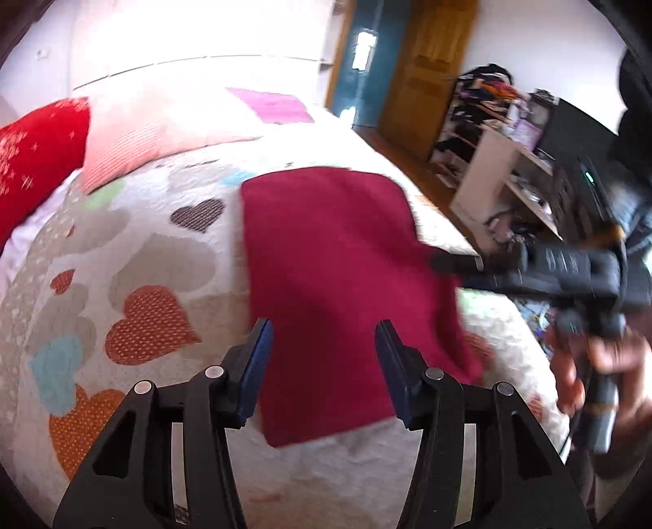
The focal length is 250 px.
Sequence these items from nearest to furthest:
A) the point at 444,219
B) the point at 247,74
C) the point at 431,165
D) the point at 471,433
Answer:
the point at 471,433 → the point at 444,219 → the point at 247,74 → the point at 431,165

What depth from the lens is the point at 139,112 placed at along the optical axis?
304 mm

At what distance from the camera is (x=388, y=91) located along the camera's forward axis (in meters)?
2.497

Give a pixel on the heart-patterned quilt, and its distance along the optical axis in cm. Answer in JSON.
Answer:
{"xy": [154, 261], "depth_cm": 23.7}

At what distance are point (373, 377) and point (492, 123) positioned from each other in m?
1.965

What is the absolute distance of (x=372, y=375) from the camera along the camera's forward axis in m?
0.158

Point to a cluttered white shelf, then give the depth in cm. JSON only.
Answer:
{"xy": [501, 171], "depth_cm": 114.0}

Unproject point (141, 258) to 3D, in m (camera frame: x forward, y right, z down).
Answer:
(0.235, -0.208, -0.011)

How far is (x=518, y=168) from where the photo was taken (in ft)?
3.500

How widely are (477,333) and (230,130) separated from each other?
555 millimetres

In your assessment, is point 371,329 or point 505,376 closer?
point 371,329

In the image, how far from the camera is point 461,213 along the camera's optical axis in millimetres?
1516

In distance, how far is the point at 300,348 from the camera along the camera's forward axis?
16.7 centimetres

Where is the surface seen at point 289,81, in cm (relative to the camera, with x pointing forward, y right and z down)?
(155.9, -25.7, -144.7)

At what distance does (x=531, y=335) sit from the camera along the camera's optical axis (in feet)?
0.821

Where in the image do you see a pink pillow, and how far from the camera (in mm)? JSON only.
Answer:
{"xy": [134, 138], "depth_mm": 309}

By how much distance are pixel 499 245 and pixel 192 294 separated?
1.565 metres

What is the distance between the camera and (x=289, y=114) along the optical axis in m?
0.644

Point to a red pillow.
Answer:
(32, 155)

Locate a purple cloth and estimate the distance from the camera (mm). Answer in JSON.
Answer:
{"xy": [276, 106], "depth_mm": 667}

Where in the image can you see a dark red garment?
[338,285]

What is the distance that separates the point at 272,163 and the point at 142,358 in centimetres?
38.2

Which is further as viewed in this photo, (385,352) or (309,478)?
(309,478)
